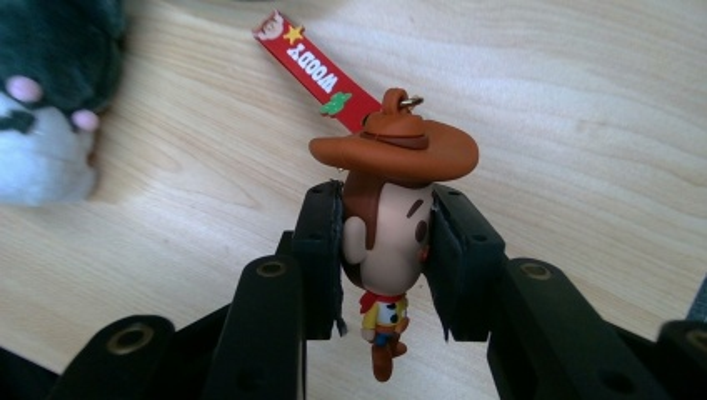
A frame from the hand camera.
Where along the depth axis is point (602, 302), counting from the camera? Answer in mm. Tell me briefly.
=> By my estimate, point (602, 302) is 189 millimeters from the camera.
Checking: how far is point (124, 62) from my camera right now? Answer in mm. Tell me briefly.
=> The image puts point (124, 62) at a depth of 199 millimeters.
Find the distance between point (697, 165) and the camera. Answer in mm. Tell me briefly.
=> Point (697, 165) is at a depth of 186 millimeters.
What's the depth to point (129, 265)? Answer in mm. Tell me briefly.
=> The image puts point (129, 265) at a depth of 201 millimeters.
Estimate the camera's range to point (492, 244). Answer in mm. Tell me briefly.
=> Point (492, 244) lies at roughly 74 millimeters from the camera.
Given point (576, 167) and point (384, 190), return the one farther from the camera. Answer in a sentence.
=> Measured from the camera, the farther of point (576, 167) and point (384, 190) is point (576, 167).
